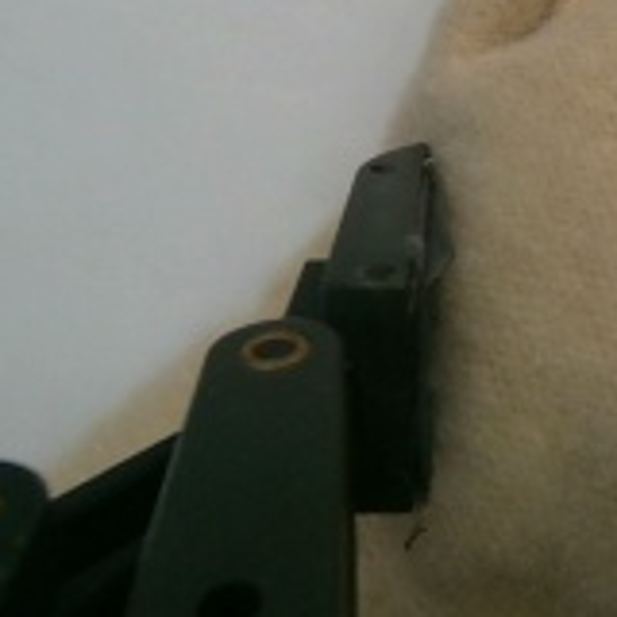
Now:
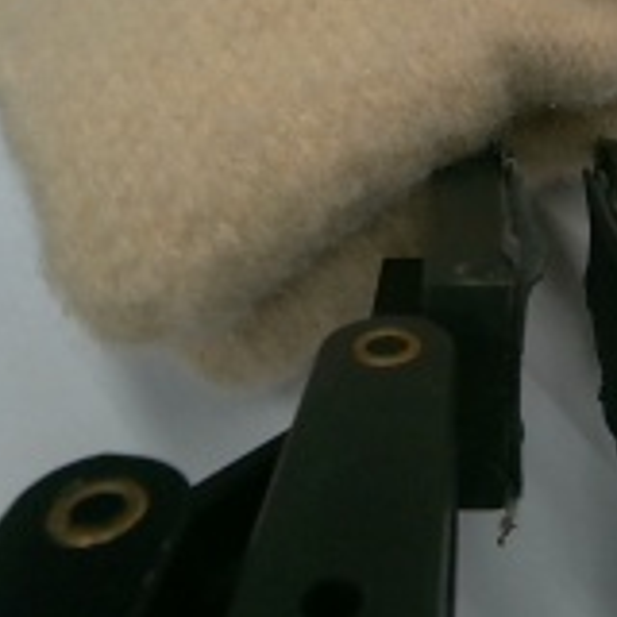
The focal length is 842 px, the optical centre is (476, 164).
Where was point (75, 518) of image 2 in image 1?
on the gripper
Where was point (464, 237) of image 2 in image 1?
on the gripper
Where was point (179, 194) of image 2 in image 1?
moved
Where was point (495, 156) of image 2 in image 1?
on the gripper
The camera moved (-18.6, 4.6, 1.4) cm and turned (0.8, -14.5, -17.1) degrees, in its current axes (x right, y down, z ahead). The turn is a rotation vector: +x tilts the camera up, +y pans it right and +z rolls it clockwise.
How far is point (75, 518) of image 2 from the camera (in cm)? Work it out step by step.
Same point in image 1: it moves with the camera, so can't triangulate
Depth by eye ≈ 5.4 cm
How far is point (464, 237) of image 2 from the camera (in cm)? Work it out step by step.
Same point in image 1: it moves with the camera, so can't triangulate
Depth by eye ≈ 7.9 cm
